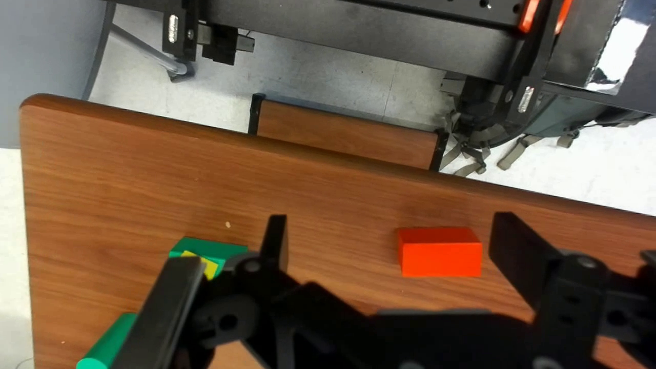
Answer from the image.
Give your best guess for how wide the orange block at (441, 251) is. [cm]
4.0 centimetres

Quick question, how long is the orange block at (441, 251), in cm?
6.6 centimetres

